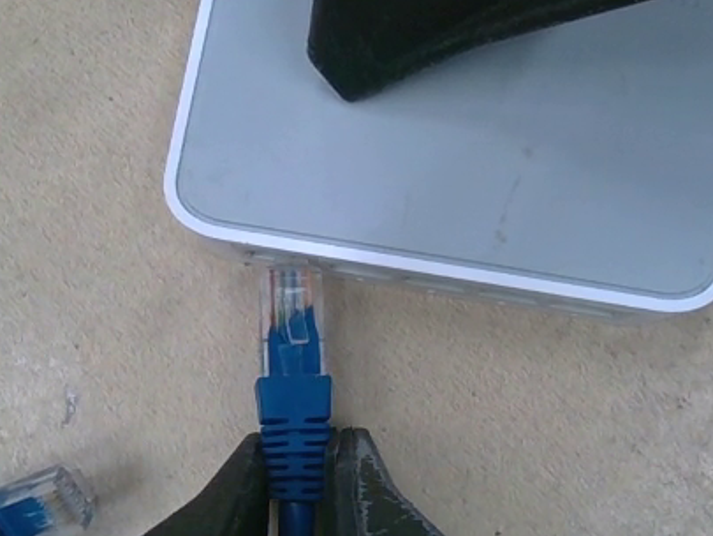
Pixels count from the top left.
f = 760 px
Need the farther of the switch seen at [580, 189] and the point at [342, 513] from the camera.
Answer: Between the switch seen at [580, 189] and the point at [342, 513], the more distant from the lens is the switch seen at [580, 189].
Between the loose plug seen at [25, 506] and the point at [342, 513], how far is it?
Answer: The loose plug seen at [25, 506] lies at a distance from the point at [342, 513] of about 6.3 cm.
Camera-to-point at [588, 448] range?
Answer: The distance from the camera to the point at [588, 448] is 15.0 cm.
